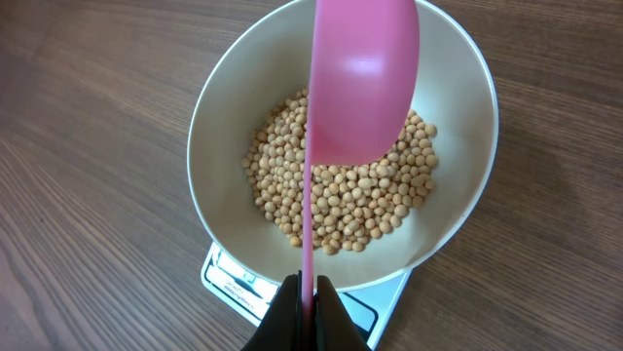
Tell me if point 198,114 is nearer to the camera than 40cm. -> yes
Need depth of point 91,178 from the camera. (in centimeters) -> 37.4cm
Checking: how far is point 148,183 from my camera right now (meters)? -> 0.339m
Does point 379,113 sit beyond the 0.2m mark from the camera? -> no
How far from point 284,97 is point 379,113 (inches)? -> 5.9in
